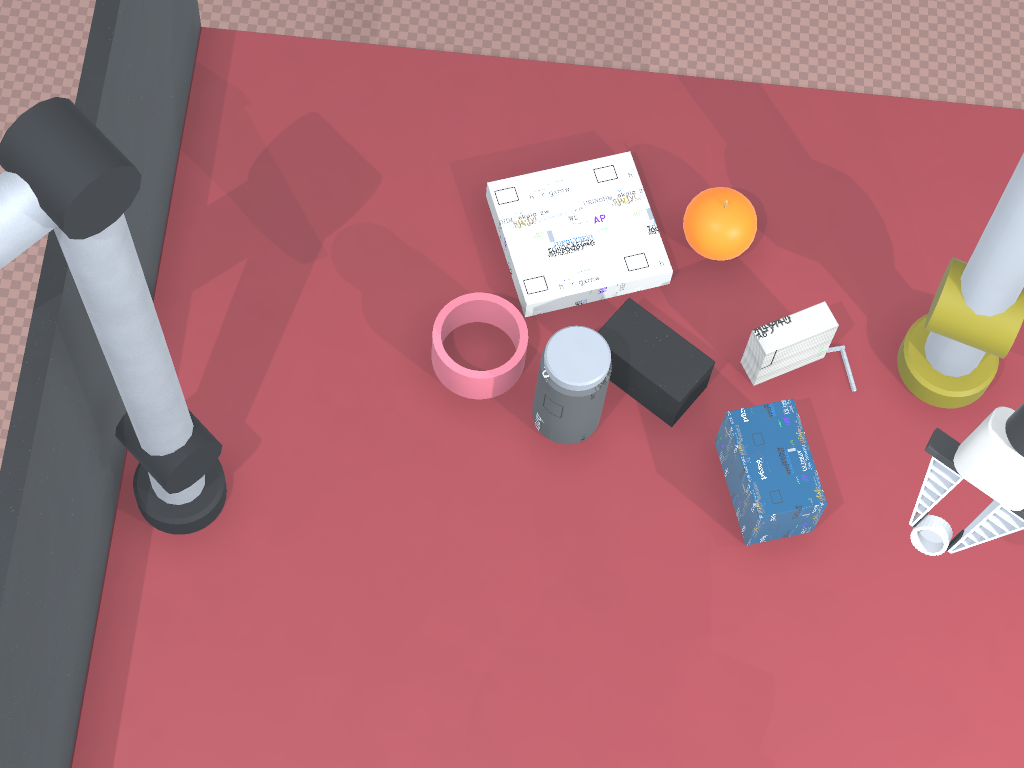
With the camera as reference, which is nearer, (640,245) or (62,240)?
(62,240)

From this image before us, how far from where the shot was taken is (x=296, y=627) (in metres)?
1.852

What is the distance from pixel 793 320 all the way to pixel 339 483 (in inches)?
18.13

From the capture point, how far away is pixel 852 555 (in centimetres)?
191.3

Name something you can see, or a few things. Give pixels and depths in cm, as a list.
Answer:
- hex key [845, 363]: 199.4 cm

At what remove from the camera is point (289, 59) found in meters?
2.110

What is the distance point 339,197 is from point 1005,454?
0.832m

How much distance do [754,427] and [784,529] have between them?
0.101 metres

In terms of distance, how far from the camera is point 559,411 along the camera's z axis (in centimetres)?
187.4

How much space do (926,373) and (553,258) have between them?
38.1 cm

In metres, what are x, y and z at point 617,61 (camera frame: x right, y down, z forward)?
(0.161, -0.493, 3.081)

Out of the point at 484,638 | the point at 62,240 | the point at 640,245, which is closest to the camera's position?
the point at 62,240

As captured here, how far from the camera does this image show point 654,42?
122.02 inches

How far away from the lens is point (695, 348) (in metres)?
1.928

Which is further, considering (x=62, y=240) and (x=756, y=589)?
(x=756, y=589)

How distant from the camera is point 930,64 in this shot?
3.111m

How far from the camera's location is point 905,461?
195.7 centimetres

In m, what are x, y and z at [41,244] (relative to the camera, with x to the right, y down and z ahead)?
(-0.675, -0.200, 2.893)
